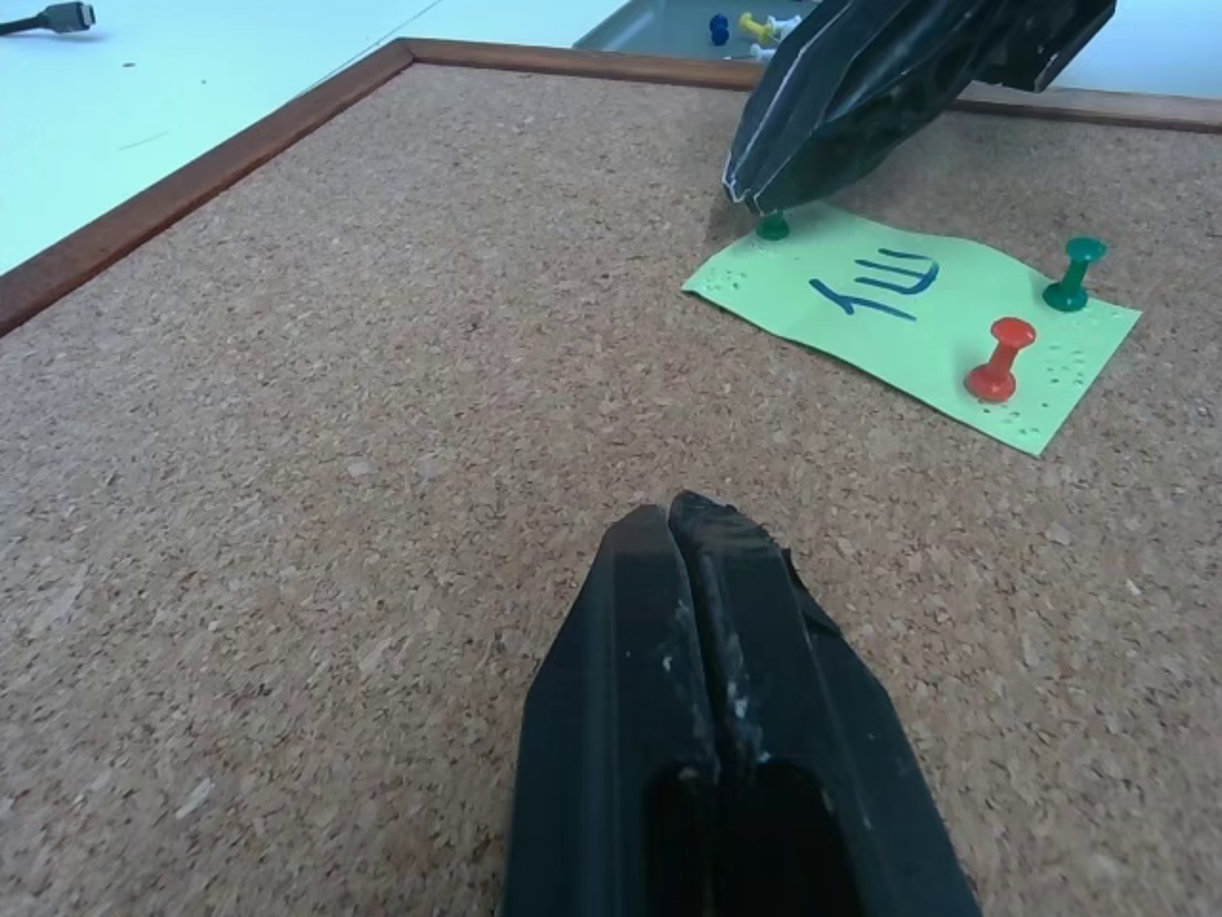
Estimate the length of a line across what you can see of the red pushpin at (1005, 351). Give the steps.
Actual size ≈ 1.4 cm
Edge pixels: (983, 399), (1021, 320)
Size in the image = √((1021 − 983)² + (399 − 320)²) = 88 px
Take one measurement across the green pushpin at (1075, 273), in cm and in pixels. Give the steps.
Actual size ≈ 1.5 cm
Edge pixels: (1058, 310), (1093, 238)
Size in the image = √((1093 − 1058)² + (310 − 238)²) = 80 px
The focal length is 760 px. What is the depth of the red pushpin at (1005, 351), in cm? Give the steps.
Distance = focal length × actual size / size in the image = 760 × 1.4 / 88 = 12.1 cm
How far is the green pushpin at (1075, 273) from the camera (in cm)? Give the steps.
Distance = focal length × actual size / size in the image = 760 × 1.5 / 80 = 14.2 cm
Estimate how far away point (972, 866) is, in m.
0.080
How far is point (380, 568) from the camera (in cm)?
11.1
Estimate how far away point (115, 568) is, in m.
0.114
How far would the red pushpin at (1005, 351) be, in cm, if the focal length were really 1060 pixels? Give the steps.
Distance = focal length × actual size / size in the image = 1060 × 1.4 / 88 = 16.9 cm
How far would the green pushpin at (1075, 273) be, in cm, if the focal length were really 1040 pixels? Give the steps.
Distance = focal length × actual size / size in the image = 1040 × 1.5 / 80 = 19.5 cm
